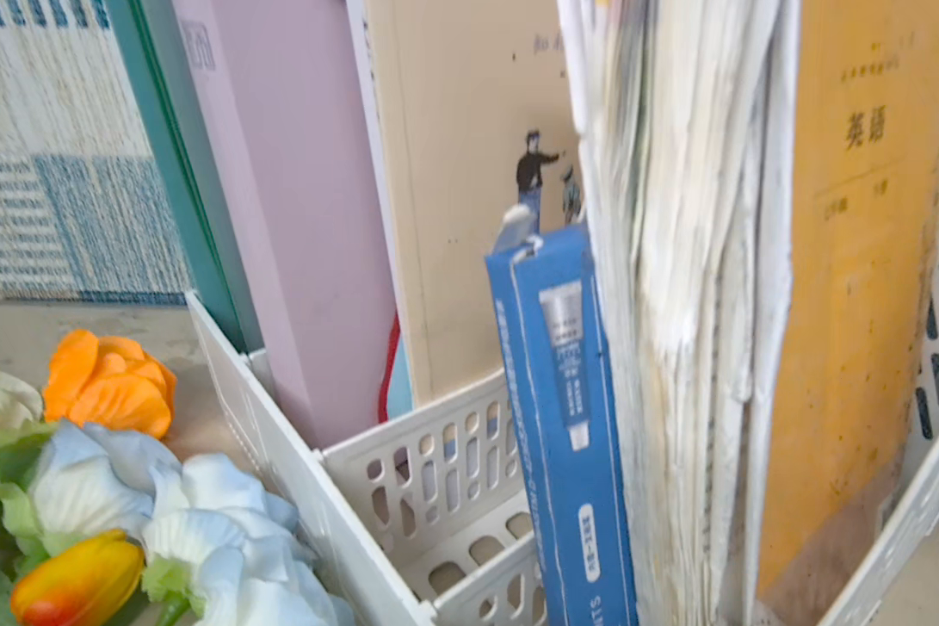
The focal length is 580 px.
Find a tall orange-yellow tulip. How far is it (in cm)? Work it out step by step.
Pixel: (74, 591)
Endpoints: (53, 558), (109, 617)
Apparent span = √((109 − 53)² + (617 − 558)²) = 81 px
Actual span ≈ 3.3 cm
Distance = focal length × actual span / apparent span = 580 × 3.3 / 81 = 23.6 cm
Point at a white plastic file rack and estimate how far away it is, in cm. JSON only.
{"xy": [429, 551], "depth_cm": 29.6}
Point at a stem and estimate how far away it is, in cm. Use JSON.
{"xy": [177, 604], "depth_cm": 25.9}
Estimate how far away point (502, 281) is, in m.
0.150
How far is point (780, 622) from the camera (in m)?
0.206
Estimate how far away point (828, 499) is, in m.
0.219
